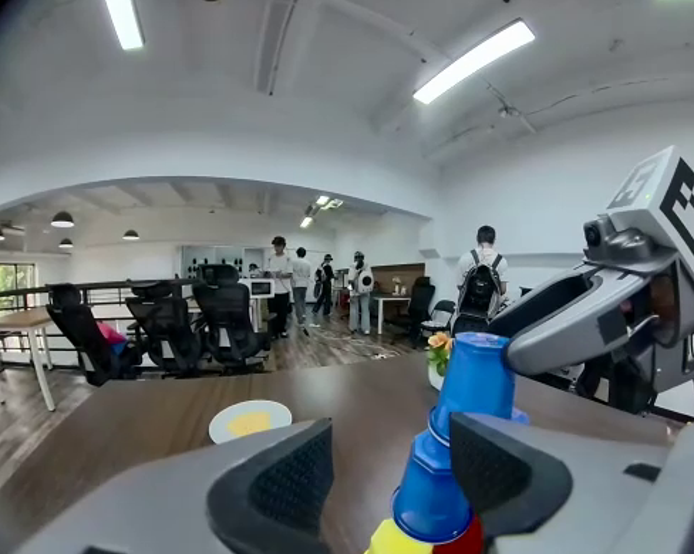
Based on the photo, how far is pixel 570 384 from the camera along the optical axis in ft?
3.955

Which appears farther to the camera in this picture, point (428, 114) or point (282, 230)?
point (282, 230)

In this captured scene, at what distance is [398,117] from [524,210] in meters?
1.954

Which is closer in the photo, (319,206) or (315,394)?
(315,394)

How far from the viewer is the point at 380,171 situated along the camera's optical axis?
289.7 cm

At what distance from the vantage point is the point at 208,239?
5.001 meters

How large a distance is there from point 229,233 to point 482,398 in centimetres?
602.2

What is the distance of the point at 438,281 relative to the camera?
323.0 cm

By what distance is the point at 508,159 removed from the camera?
2132 millimetres

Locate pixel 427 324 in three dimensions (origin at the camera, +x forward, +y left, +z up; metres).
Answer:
(2.920, -1.166, -0.688)

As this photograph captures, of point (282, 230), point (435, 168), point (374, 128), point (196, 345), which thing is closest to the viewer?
point (196, 345)

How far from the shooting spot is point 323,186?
263.8 centimetres

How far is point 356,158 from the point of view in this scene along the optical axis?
2781 mm

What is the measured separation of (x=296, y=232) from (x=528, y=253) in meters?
5.139

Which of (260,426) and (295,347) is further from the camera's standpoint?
(295,347)

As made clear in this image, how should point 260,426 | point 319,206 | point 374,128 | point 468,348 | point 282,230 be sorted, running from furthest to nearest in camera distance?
1. point 282,230
2. point 319,206
3. point 374,128
4. point 260,426
5. point 468,348

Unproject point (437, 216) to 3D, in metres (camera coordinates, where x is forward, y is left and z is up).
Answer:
(3.211, -1.405, 1.004)

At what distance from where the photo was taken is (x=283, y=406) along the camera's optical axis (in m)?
0.391

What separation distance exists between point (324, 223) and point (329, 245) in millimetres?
585

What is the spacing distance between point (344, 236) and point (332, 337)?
3037 millimetres

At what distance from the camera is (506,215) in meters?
2.167

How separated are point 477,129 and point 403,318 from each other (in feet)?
9.978

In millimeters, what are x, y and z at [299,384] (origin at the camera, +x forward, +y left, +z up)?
(514, 131, -272)
